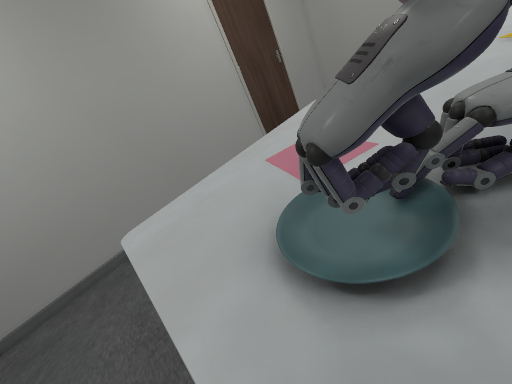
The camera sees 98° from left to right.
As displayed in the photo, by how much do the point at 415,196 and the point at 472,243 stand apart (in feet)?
0.223

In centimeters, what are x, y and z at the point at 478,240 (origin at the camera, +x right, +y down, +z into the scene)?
(18.7, 4.1, 18.6)

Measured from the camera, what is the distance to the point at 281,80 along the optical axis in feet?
10.198

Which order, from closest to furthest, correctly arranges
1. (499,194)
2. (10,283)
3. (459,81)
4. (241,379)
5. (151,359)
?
1. (241,379)
2. (499,194)
3. (459,81)
4. (151,359)
5. (10,283)

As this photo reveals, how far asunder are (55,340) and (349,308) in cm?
221.2

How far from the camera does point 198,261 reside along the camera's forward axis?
0.322m

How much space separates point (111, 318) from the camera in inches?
58.71

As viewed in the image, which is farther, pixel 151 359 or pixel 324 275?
pixel 151 359

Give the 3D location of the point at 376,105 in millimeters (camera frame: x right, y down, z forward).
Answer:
(67, -48, 123)

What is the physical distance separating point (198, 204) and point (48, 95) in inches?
78.66

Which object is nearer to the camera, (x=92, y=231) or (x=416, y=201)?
(x=416, y=201)

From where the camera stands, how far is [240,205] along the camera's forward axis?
1.356ft

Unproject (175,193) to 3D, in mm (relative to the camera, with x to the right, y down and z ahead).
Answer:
(-853, 16, 2347)

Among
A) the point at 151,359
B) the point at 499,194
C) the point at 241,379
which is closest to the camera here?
the point at 241,379

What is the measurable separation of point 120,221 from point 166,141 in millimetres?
878

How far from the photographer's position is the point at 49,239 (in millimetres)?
1760

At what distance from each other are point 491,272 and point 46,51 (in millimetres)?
2519

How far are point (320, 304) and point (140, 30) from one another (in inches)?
102.93

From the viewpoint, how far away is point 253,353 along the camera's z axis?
185mm

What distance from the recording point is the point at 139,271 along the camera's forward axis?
14.41 inches

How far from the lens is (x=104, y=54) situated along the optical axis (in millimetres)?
1850

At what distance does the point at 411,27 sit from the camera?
110 millimetres
